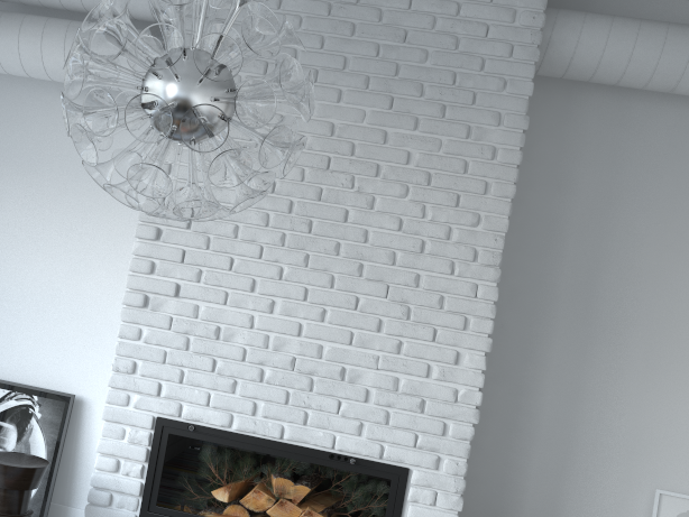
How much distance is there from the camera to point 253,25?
200 centimetres

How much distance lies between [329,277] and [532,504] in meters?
1.55

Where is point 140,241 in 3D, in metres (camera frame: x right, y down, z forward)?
(-0.94, -0.08, 4.53)

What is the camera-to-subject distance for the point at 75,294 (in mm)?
5155

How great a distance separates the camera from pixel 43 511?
4.99 m

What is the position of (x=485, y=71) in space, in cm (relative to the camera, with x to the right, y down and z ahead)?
(62, -82, 440)

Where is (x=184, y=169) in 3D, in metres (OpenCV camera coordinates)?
(-0.73, -0.41, 4.51)

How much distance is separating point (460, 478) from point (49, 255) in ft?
7.91

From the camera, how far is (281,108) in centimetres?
449

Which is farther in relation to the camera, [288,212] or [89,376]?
[89,376]

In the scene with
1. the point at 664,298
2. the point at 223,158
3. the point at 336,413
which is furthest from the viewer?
the point at 664,298

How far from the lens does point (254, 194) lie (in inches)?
83.1

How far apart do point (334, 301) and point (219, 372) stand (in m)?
0.62

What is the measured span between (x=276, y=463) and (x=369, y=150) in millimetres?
1456

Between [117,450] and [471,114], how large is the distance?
7.19 ft

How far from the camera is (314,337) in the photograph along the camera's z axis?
175 inches

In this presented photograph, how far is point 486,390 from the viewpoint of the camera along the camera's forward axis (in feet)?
16.2

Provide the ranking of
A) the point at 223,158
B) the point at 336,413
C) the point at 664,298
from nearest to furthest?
the point at 223,158
the point at 336,413
the point at 664,298

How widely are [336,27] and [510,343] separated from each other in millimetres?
1750

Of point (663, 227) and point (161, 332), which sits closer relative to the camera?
point (161, 332)

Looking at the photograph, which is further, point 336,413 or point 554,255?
point 554,255

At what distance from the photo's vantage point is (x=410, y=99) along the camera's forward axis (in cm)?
444

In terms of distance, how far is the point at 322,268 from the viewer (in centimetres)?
444
